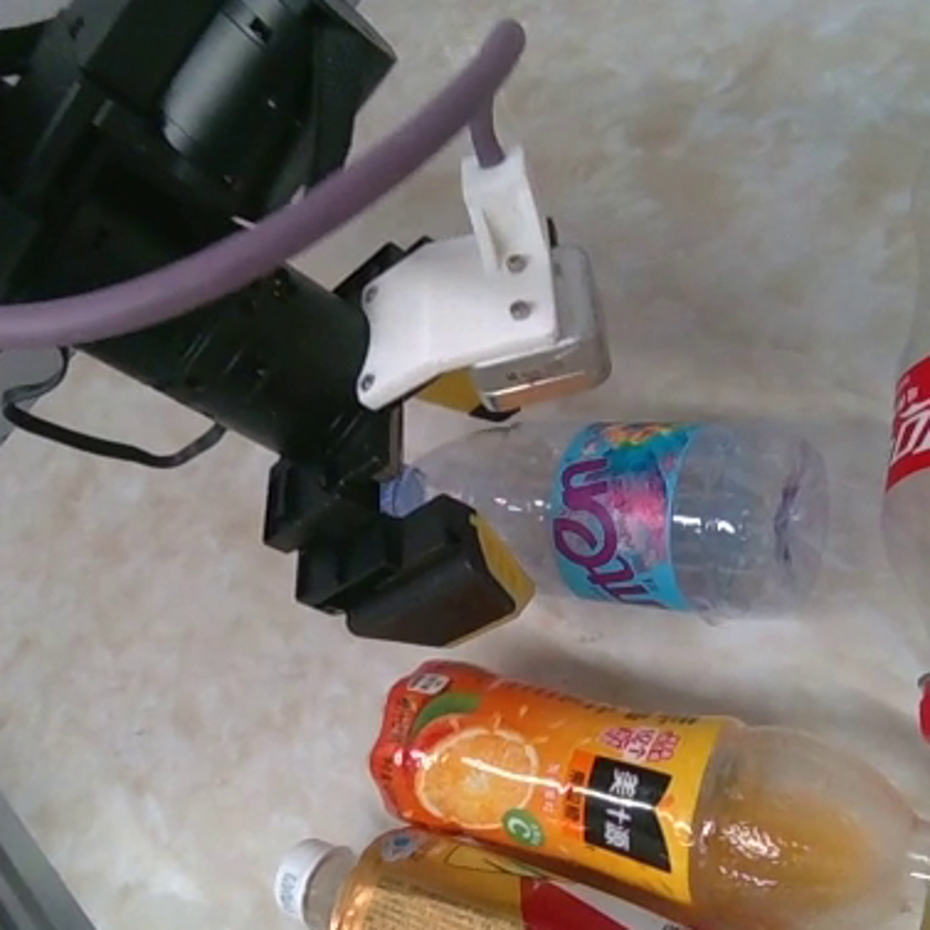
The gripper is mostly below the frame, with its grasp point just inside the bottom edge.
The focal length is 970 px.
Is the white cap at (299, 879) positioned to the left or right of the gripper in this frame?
Left

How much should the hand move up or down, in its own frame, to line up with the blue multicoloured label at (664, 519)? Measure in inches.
Down 2.5 in

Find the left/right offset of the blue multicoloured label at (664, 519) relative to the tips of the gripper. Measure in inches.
Right 3.0 in

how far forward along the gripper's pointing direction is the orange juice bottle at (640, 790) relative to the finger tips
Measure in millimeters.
165 mm

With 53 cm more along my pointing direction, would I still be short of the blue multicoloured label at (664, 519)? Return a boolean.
False

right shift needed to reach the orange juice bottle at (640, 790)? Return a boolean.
True

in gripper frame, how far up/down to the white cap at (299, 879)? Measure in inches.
Down 7.6 in

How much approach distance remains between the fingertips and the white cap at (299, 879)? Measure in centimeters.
19.7 cm

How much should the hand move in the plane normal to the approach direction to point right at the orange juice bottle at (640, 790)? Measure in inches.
Right 2.4 in; down 5.0 in

